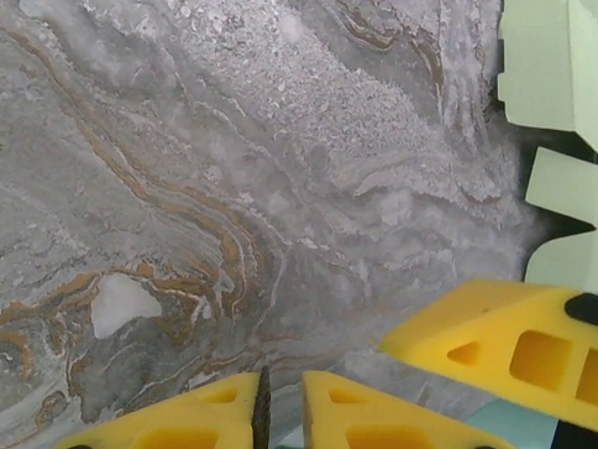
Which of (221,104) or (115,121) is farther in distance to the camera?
(221,104)

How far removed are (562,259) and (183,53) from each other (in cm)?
25.2

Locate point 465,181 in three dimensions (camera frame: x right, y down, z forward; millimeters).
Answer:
(90, -24, 267)

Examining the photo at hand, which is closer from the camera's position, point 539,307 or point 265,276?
point 539,307

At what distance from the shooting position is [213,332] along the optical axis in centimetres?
16.5

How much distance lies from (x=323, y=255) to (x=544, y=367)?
10.6 cm

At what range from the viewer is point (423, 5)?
0.256 meters

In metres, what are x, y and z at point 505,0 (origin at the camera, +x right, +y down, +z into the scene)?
(0.131, -0.142, 0.309)

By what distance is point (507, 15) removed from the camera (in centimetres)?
30.5

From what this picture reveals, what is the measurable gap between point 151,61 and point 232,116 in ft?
0.113

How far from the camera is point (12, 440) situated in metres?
0.125

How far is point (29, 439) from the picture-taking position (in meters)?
0.127

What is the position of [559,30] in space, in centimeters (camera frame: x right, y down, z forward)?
(15.6, -11.7, 29.5)

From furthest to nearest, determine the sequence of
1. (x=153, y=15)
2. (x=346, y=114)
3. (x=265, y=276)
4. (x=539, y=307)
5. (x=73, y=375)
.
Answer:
(x=346, y=114), (x=265, y=276), (x=153, y=15), (x=73, y=375), (x=539, y=307)

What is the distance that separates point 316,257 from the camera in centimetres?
19.6

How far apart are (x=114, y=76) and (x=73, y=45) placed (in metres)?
0.014

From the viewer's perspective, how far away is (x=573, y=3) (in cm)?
30.4

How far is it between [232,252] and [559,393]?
0.352ft

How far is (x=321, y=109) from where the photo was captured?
8.06 inches

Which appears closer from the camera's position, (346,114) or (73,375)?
(73,375)

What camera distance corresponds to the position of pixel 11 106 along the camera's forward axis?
0.130 metres

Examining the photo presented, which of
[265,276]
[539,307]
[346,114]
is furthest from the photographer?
[346,114]

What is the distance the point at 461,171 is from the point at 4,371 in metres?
0.228
